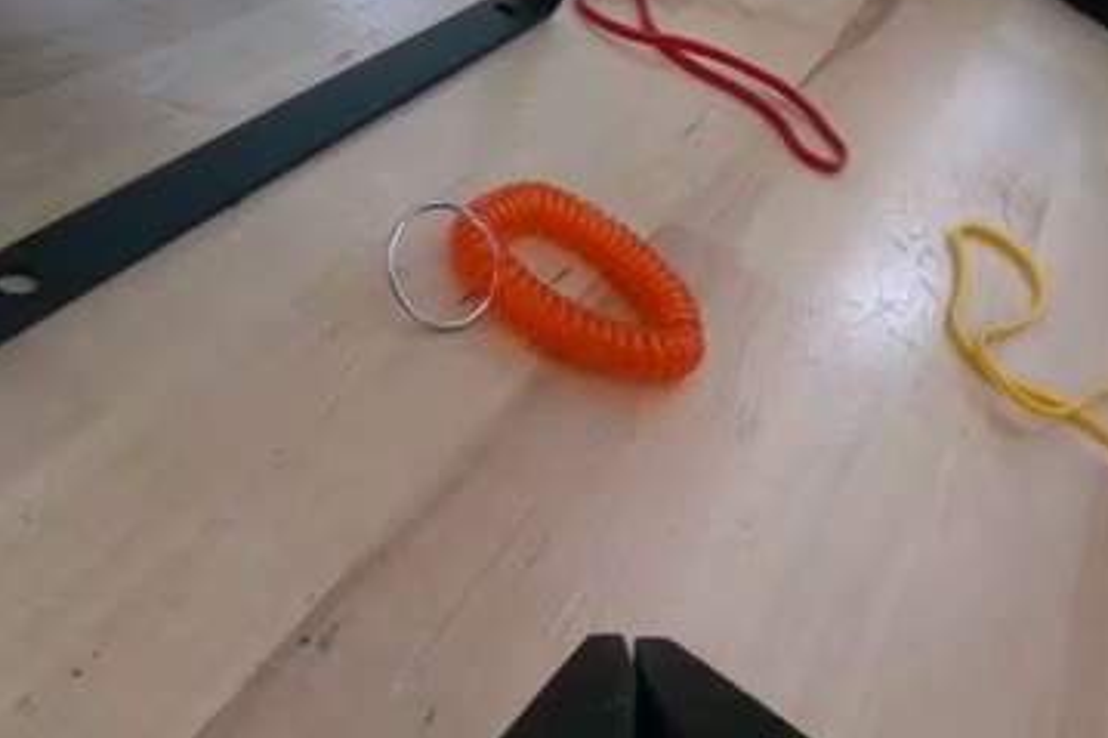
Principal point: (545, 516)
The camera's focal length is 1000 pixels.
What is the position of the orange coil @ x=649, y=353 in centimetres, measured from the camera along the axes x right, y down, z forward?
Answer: [2.1, -3.3, 20.6]
